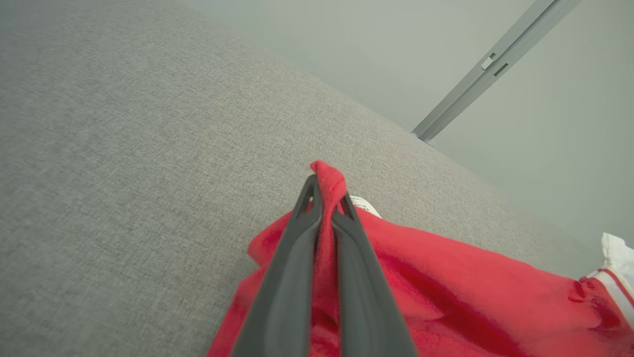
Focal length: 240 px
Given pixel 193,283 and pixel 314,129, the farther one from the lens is pixel 314,129.
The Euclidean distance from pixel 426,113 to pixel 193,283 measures 66 cm.
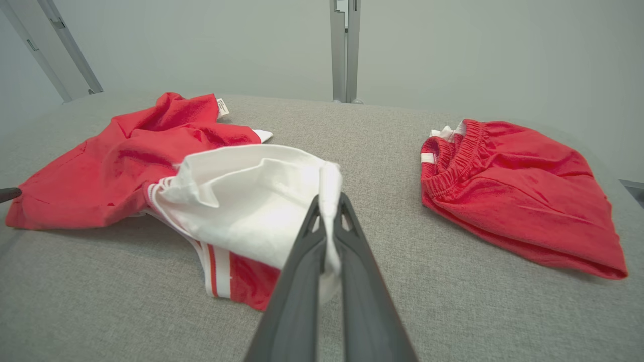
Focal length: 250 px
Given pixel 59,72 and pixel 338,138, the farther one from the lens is pixel 59,72.
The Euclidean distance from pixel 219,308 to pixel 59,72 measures 109 cm.
